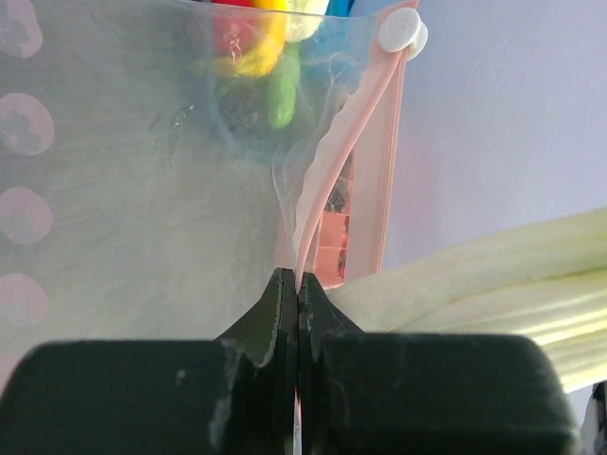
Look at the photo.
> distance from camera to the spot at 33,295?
Roughly 0.304 m from the viewpoint.
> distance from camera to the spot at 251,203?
Roughly 0.535 m from the viewpoint.
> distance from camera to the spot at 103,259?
Roughly 0.354 m from the viewpoint.
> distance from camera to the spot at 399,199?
Roughly 0.767 m from the viewpoint.
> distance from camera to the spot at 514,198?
Roughly 0.655 m from the viewpoint.
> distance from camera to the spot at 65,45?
Roughly 0.301 m from the viewpoint.
